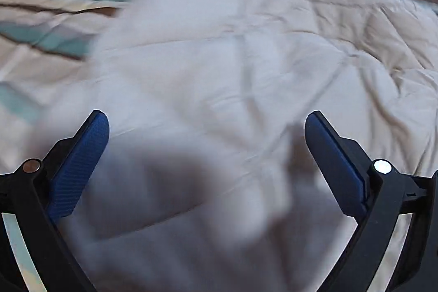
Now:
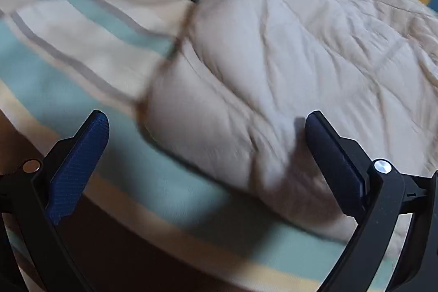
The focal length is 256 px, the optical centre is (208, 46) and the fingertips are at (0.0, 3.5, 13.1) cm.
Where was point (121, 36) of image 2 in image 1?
[29, 123]
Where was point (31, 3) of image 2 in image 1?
out of view
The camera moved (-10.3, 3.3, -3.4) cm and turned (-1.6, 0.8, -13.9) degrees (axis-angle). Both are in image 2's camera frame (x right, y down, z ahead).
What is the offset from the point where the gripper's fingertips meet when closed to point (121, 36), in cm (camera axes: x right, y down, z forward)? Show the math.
Same point in image 1: (29, 123)
Lens distortion: too large to triangulate
Estimated depth ≈ 22.1 cm
Right of the camera ≈ -7.9 cm
Down from the camera ≈ -0.9 cm
Offset = (right, down, depth) − fingertips = (-7.9, -0.9, 22.1) − (0.0, 3.5, 13.1) = (-7.9, -4.4, 9.0) cm
Between the fingers? no
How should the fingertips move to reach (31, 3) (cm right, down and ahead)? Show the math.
Same point in image 1: out of view, so can't triangulate
Estimated depth ≈ 22.4 cm
Right of the camera ≈ -19.0 cm
Down from the camera ≈ -4.6 cm
Offset = (right, down, depth) − fingertips = (-19.0, -4.6, 22.4) − (0.0, 3.5, 13.1) = (-19.0, -8.1, 9.3) cm
Between the fingers? no
